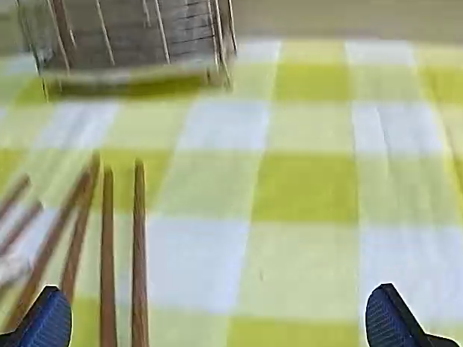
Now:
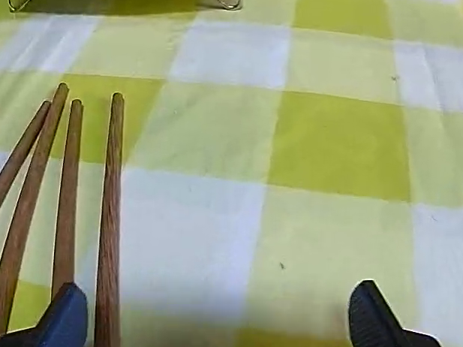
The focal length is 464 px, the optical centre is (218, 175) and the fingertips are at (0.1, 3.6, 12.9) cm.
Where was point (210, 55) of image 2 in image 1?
[208, 129]
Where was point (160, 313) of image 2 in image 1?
[173, 314]
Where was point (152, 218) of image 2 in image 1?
[169, 249]
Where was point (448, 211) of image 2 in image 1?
[388, 230]
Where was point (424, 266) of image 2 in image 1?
[367, 271]
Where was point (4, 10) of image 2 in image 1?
[40, 97]
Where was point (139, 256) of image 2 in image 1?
[159, 276]
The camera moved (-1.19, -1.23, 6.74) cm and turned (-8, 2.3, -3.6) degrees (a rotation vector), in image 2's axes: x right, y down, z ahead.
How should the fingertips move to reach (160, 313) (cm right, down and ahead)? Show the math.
In image 1: (173, 314)
Lens distortion: small
Corrected for the turn = (173, 314) rotated by (8, -2.3, 3.6) degrees = (149, 243)
Parallax in y = 243 − 313 = -70 px
Pixels from centre = 243 − 175 = 68 px
Depth = (focal length × move down − pixels from centre × move ahead) ÷ parallax = (464 × (-1.23) − 68 × 6.74) ÷ (-70) = (-570.72 − 458.32) ÷ (-70) = -1029.04 ÷ (-70) = 14.7 cm
Right of the camera = (x − centre x) × depth ÷ focal length = (160 − 218) × 14.7 ÷ 464 = -1.8 cm
Down from the camera = (y − centre y) × depth ÷ focal length = (313 − 175) × 14.7 ÷ 464 = 4.4 cm
Offset = (right, down, depth) − fingertips = (-1.8, 4.4, 14.7) − (0.1, 3.6, 12.9) = (-1.9, 0.8, 1.8) cm
Would closing now pinch that exact spot? maybe
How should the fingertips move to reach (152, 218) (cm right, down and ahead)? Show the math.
In image 1: (169, 249)
Lens distortion: small
Corrected for the turn = (169, 249) rotated by (8, -2.3, 3.6) degrees = (148, 180)
Parallax in y = 180 − 218 = -38 px
Pixels from centre = 180 − 175 = 5 px
Depth = (focal length × move down − pixels from centre × move ahead) ÷ parallax = (464 × (-1.23) − 5 × 6.74) ÷ (-38) = (-570.72 − 33.7) ÷ (-38) = -604.42 ÷ (-38) = 15.9 cm
Right of the camera = (x − centre x) × depth ÷ focal length = (152 − 218) × 15.9 ÷ 464 = -2.3 cm
Down from the camera = (y − centre y) × depth ÷ focal length = (218 − 175) × 15.9 ÷ 464 = 1.5 cm
Offset = (right, down, depth) − fingertips = (-2.3, 1.5, 15.9) − (0.1, 3.6, 12.9) = (-2.4, -2.1, 3.0) cm
Would closing now pinch that exact spot? no
